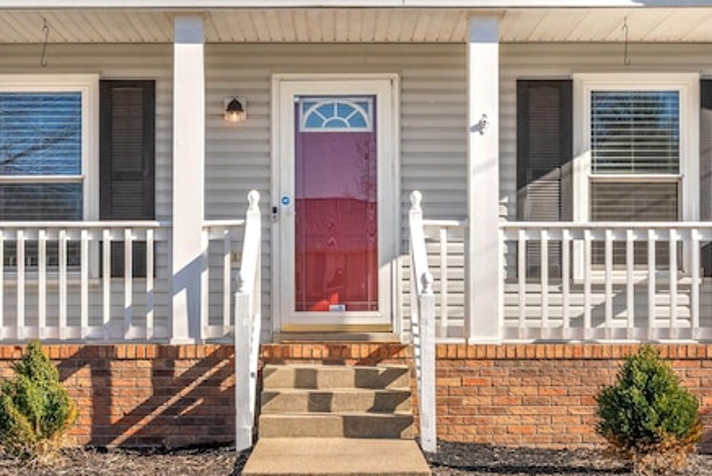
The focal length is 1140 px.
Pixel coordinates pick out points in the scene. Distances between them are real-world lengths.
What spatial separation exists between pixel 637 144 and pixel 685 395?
3238 millimetres

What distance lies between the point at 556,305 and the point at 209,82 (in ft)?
11.7

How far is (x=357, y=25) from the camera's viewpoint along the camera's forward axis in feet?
30.2

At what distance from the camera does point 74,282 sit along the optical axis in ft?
30.2

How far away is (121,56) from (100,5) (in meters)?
1.39

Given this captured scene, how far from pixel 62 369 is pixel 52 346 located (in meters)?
0.19

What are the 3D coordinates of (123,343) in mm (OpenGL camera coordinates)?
(-1834, -827, -8953)

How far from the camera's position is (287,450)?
745 cm

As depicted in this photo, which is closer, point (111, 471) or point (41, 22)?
point (111, 471)

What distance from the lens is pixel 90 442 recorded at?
852 cm

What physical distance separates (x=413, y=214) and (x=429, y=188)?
1.42 meters

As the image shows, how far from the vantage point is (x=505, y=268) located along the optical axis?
389 inches

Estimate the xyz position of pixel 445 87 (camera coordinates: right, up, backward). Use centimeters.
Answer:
(79, 132, -1005)

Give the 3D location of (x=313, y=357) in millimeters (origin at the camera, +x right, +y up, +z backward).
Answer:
(-324, -915, -8713)

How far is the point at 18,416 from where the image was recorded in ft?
24.4

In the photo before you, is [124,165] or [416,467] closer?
[416,467]

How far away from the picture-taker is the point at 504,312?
9760 millimetres

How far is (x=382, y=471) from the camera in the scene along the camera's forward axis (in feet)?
22.3

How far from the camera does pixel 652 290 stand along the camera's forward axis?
8.71 m

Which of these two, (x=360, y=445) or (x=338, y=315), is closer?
(x=360, y=445)

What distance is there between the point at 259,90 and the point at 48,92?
6.09ft
